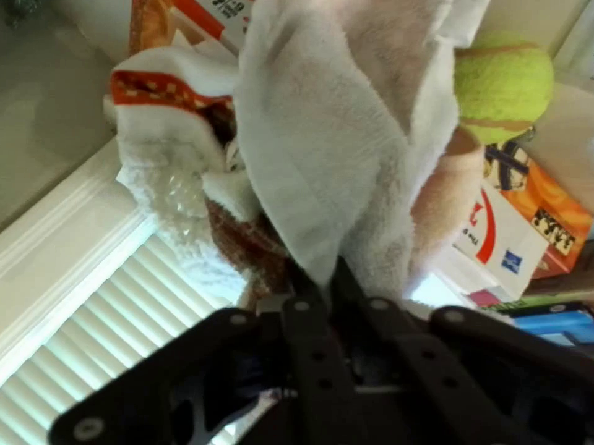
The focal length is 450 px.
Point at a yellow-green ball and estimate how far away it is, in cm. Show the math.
Pixel: (503, 76)
Edges: (498, 34), (511, 138)
Size in pixels = √((511 - 498)² + (138 - 34)²) = 105 px
Actual size ≈ 5.6 cm
Depth = focal length × actual size / size in pixels = 450 × 5.6 / 105 = 24.0 cm
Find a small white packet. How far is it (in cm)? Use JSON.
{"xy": [592, 59], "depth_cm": 24.4}
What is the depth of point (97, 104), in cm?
55.1
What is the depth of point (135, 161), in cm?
26.8
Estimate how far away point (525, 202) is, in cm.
29.4
